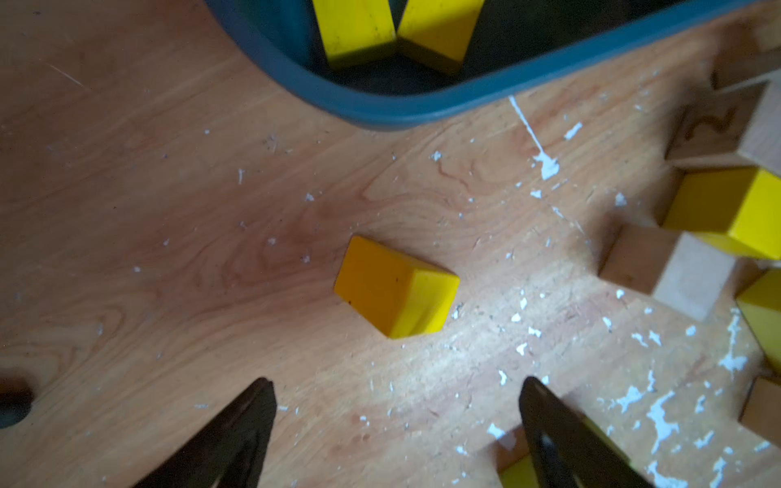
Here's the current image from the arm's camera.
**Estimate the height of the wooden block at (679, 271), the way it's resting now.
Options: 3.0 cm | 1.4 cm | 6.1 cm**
3.0 cm

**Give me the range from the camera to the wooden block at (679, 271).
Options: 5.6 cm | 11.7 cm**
11.7 cm

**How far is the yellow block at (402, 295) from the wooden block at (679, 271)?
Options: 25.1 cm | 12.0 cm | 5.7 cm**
12.0 cm

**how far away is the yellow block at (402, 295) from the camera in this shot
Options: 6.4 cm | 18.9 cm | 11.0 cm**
11.0 cm

